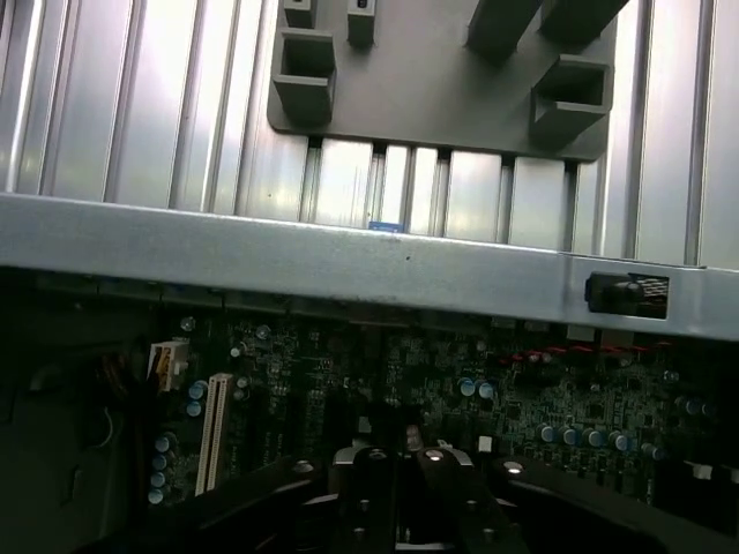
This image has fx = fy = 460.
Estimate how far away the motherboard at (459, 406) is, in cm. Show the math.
Real span ≈ 30.8 cm
Edges: (157, 410), (713, 404)
Span in the image = √((713 − 157)² + (410 − 404)²) = 556 px
Distance = focal length × real span ÷ span in the image = 460 × 30.8 ÷ 556 = 25.5 cm
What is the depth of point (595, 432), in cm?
24.7
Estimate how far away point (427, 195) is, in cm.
27.9
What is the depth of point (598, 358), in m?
0.253
